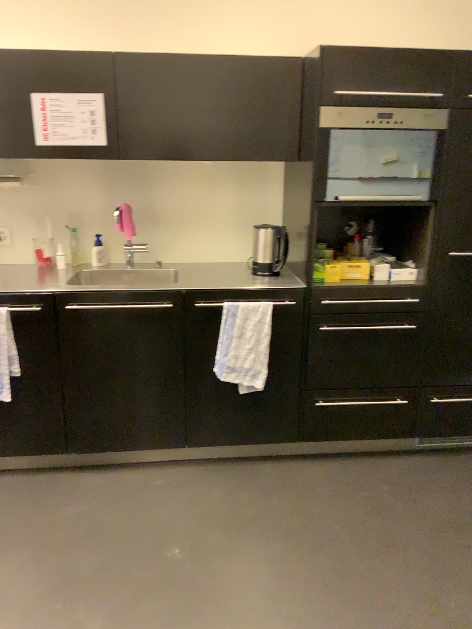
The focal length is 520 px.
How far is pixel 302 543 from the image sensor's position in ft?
6.66

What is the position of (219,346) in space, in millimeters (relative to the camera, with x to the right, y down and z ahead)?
(-73, 175, 2352)

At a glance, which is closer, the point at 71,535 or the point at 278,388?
the point at 71,535

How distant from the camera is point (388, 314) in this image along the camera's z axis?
2.44m

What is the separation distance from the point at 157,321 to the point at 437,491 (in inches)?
58.5

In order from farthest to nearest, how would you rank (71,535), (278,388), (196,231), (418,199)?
(196,231) → (278,388) → (418,199) → (71,535)

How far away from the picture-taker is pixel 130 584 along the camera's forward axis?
1.82 meters

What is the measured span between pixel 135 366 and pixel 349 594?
1252 mm

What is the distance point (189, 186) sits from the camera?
278 centimetres

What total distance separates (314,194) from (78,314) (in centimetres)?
115

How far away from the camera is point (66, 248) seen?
278 cm

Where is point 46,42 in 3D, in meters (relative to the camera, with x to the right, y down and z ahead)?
(-0.90, -1.27, 2.49)

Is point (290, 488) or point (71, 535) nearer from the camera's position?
point (71, 535)

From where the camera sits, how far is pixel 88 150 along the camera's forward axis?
233 centimetres

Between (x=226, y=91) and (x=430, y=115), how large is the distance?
0.89m

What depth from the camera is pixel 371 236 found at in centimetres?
279

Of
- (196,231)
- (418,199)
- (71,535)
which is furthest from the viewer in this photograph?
(196,231)

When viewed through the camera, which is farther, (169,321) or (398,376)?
(398,376)

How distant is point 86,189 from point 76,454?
134 cm

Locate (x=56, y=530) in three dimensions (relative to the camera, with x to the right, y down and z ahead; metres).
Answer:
(-0.71, 0.89, 2.08)

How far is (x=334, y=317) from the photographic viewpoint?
2.42 metres

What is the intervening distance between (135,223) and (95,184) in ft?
0.92

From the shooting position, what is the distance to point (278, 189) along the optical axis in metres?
2.84
